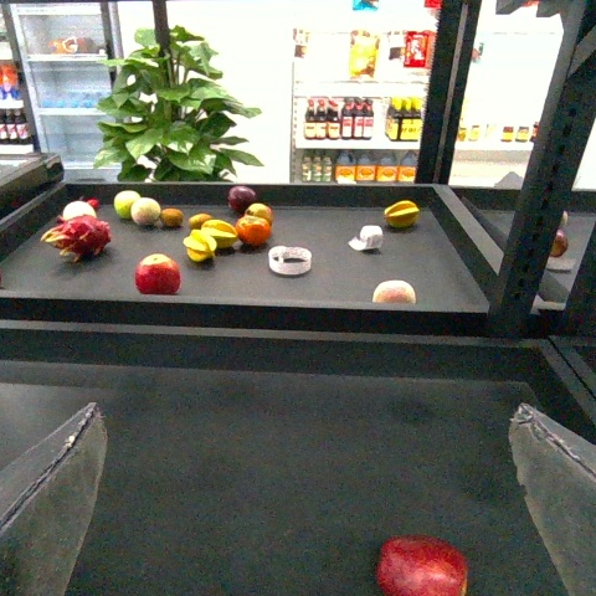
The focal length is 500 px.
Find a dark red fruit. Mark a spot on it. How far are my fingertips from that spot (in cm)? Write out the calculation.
Where the fingertips would meet: pixel (293, 415), depth ≈ 10.0 cm
Dark red fruit: pixel (421, 569), depth ≈ 47.4 cm
Ahead = object depth - fingertip depth = 47.4 - 10.0 = 37.4 cm
Right of the fingertips ≈ 15.3 cm
Down from the fingertips ≈ 23.4 cm
Straight-line distance = √(ahead² + right² + down²) = √(37.4² + 15.3² + 23.4²) = 46.7 cm
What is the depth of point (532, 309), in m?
0.846
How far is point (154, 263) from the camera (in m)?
1.023
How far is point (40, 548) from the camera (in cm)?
7.5
